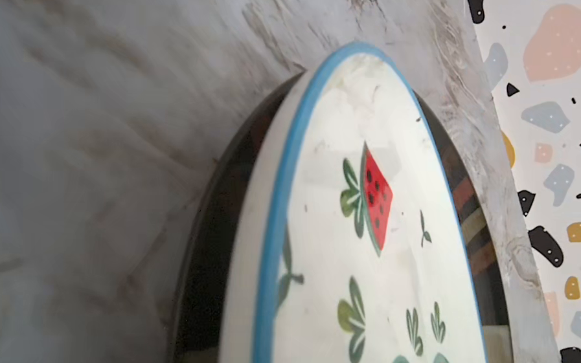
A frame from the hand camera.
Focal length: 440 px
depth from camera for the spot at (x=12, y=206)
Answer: Approx. 0.101 metres.
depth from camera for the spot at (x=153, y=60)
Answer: Approx. 0.136 metres.
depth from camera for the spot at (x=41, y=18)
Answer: Approx. 0.116 metres.
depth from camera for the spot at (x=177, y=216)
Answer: Approx. 0.129 metres.
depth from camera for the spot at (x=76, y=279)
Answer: Approx. 0.106 metres.
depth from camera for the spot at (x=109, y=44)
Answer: Approx. 0.127 metres.
